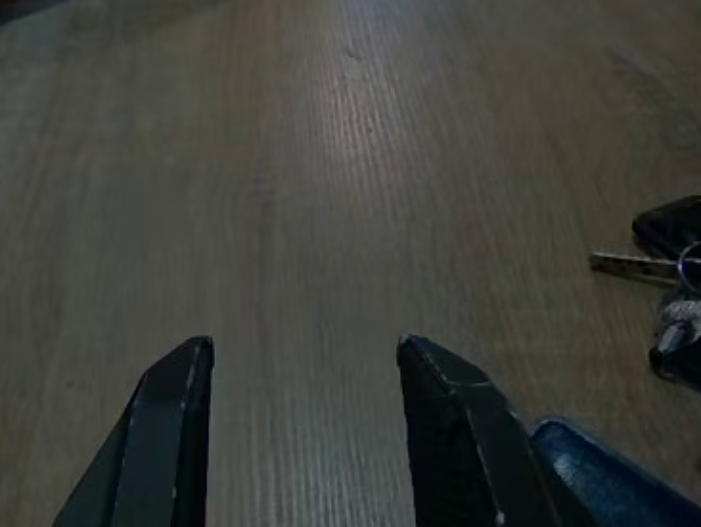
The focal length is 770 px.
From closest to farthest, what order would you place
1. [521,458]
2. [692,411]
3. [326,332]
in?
1. [521,458]
2. [692,411]
3. [326,332]

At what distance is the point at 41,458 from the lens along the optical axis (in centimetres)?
26.5

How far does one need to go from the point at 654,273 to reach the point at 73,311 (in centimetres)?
23.4

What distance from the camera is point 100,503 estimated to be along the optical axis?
7.2cm

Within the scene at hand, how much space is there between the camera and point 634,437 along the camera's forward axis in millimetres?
252

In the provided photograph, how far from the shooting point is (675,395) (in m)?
0.264

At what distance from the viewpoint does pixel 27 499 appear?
0.254m

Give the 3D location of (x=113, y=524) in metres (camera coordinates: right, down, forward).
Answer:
(-0.023, 0.025, 0.070)

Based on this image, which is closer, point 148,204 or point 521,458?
point 521,458

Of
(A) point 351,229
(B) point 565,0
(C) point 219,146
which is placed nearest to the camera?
(A) point 351,229

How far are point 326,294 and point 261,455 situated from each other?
0.076 meters

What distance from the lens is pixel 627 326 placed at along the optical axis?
0.286 meters

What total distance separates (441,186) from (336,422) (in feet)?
0.430

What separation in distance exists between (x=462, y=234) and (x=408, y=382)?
223 millimetres

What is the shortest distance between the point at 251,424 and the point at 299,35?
0.897ft

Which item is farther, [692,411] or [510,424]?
[692,411]

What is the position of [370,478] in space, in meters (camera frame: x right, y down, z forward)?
(0.006, 0.070, 0.250)

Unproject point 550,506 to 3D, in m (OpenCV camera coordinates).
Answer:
(0.019, 0.023, 0.075)

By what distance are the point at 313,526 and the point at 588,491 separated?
0.085 metres

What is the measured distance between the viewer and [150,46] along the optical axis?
47.0 cm

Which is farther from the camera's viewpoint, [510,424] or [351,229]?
[351,229]

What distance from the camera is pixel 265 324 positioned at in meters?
0.301

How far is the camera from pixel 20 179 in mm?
388
